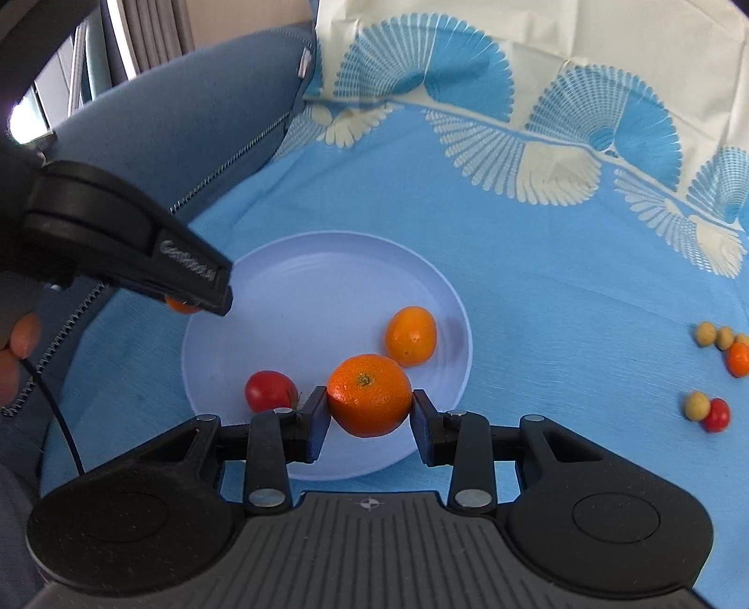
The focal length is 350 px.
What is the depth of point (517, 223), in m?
0.327
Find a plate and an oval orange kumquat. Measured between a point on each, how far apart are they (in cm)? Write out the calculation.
Plate: pixel (327, 271), depth ≈ 27.3 cm
Oval orange kumquat: pixel (411, 335), depth ≈ 21.6 cm
Difference in the image plane ≈ 7.6 cm
Depth difference = 27.3 − 21.6 = 5.7 cm
Straight-line distance = √(difference in the image plane² + depth difference²) = √(7.6² + 5.7²) = 9.5 cm
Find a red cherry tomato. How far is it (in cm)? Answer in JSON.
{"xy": [268, 389], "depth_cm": 19.6}
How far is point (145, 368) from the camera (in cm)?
22.4
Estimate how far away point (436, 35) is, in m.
0.363
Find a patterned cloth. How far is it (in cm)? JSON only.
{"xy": [561, 234], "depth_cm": 31.8}
